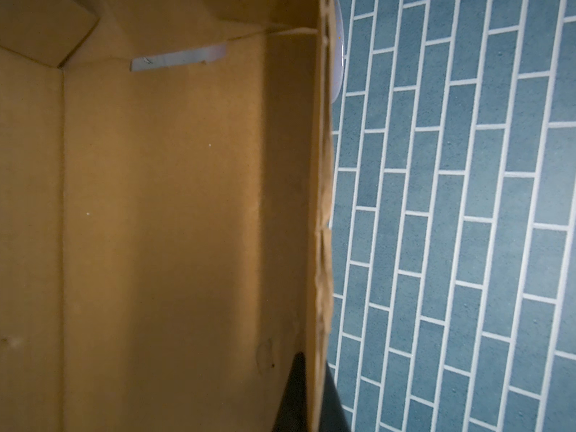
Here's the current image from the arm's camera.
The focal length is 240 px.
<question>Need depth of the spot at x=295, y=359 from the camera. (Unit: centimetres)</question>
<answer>8.8</answer>
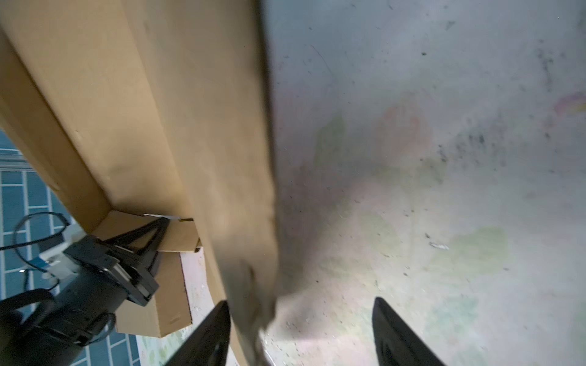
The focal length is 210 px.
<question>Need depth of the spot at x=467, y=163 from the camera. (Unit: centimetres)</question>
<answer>14.2</answer>
